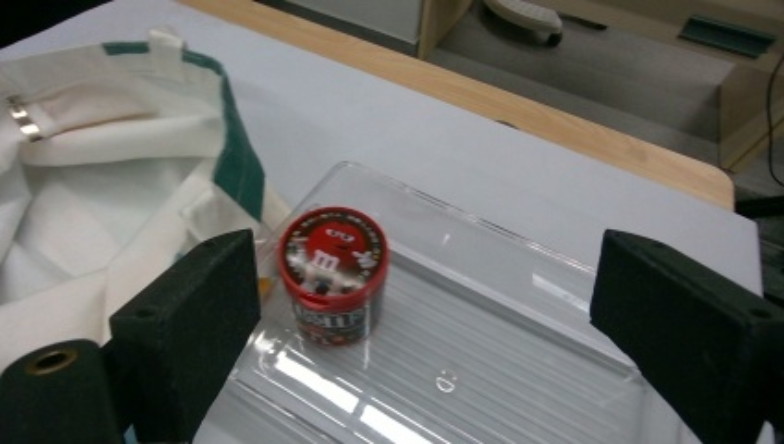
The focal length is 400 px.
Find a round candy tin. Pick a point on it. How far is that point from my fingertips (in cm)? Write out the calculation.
Where the fingertips would meet: pixel (423, 245), depth ≈ 11.2 cm
Round candy tin: pixel (333, 254), depth ≈ 22.8 cm
Ahead = object depth - fingertip depth = 22.8 - 11.2 = 11.6 cm
Right of the fingertips ≈ -4.1 cm
Down from the fingertips ≈ 1.2 cm
Straight-line distance = √(ahead² + right² + down²) = √(11.6² + (-4.1)² + 1.2²) = 12.4 cm
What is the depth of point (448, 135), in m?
0.420
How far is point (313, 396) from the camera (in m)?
0.256
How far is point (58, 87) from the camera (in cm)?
30.0
